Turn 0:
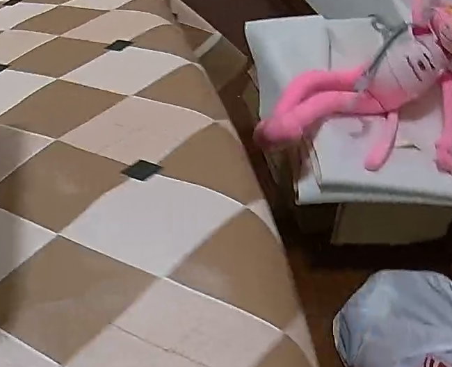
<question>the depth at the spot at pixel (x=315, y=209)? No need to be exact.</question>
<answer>About 26in</answer>
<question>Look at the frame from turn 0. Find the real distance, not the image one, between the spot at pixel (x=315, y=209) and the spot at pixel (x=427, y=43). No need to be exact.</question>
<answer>About 13in</answer>
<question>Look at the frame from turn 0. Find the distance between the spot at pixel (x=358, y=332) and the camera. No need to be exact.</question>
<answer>About 21in</answer>
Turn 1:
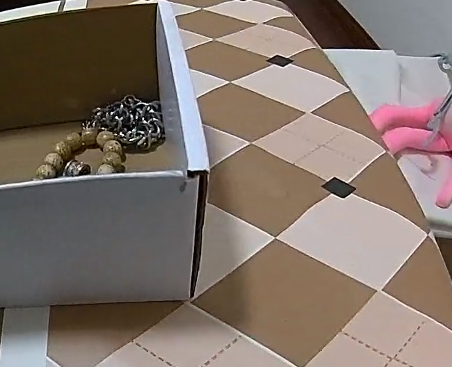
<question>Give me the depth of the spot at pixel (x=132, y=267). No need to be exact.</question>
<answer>About 5in</answer>
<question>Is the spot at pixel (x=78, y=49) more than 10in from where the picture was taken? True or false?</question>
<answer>False</answer>
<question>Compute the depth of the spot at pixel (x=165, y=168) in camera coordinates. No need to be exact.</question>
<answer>About 8in</answer>
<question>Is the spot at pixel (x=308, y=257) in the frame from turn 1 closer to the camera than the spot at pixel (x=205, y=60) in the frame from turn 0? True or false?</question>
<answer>True</answer>
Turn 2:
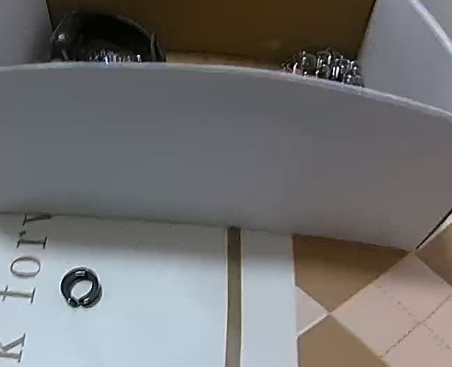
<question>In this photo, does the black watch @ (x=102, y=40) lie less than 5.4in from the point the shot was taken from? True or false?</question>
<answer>False</answer>
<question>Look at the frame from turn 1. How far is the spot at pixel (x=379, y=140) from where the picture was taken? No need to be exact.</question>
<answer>About 10in</answer>
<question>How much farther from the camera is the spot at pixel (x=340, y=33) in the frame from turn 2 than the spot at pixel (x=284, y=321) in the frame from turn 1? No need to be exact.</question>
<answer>2in</answer>
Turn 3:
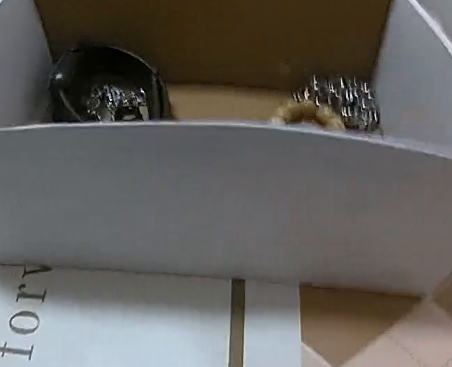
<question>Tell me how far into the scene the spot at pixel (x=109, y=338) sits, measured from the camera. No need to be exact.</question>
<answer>About 5in</answer>
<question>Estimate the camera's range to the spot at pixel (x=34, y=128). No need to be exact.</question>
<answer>About 4in</answer>
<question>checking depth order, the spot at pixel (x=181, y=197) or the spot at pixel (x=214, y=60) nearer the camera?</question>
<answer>The spot at pixel (x=181, y=197)</answer>
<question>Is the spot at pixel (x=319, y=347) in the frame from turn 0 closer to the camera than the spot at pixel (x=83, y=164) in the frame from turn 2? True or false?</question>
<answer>False</answer>
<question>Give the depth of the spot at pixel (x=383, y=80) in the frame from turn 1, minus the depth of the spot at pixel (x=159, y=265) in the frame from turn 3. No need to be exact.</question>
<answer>24in</answer>
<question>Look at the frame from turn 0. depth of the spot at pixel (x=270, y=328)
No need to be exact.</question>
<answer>About 6in</answer>
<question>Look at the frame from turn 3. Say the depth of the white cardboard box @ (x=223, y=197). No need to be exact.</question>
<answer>About 4in</answer>
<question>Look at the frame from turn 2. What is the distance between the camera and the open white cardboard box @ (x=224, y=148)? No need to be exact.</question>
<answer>About 5in</answer>
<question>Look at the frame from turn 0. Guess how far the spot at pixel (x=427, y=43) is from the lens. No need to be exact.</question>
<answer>About 23in</answer>
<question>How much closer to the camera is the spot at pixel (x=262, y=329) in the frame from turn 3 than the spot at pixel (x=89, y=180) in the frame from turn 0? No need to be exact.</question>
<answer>2in</answer>
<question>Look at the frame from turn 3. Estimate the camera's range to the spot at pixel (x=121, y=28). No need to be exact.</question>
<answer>About 8in</answer>
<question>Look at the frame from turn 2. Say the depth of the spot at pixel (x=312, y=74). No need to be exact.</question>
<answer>About 9in</answer>
